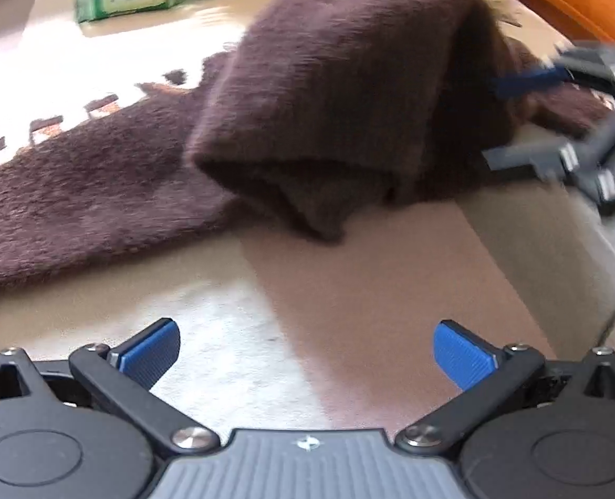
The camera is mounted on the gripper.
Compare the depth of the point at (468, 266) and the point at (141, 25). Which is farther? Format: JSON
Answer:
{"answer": "point at (141, 25)"}
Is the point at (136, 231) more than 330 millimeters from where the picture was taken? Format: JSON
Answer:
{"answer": false}
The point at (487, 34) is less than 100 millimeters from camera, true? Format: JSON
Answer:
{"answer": false}
